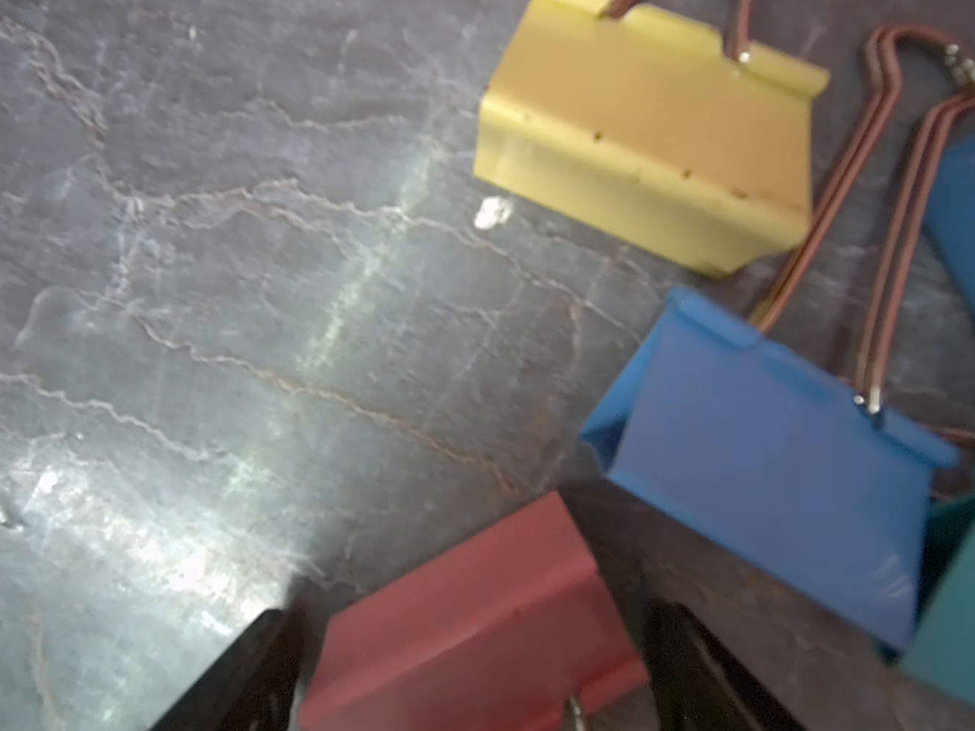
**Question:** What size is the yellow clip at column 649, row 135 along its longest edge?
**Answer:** About 2.0 in

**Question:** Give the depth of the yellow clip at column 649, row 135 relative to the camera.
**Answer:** About 3.0 in

